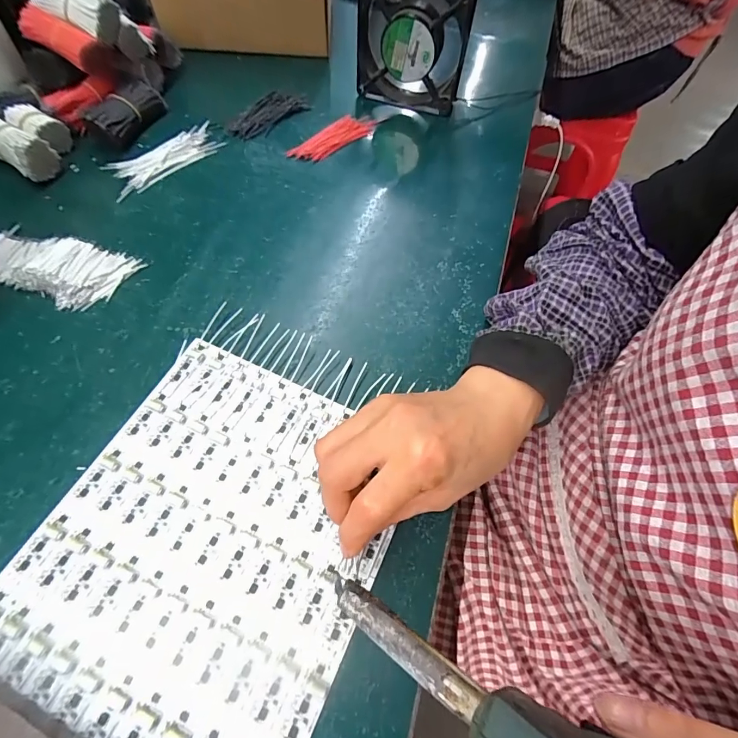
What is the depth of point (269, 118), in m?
0.466
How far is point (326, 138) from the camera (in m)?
0.454
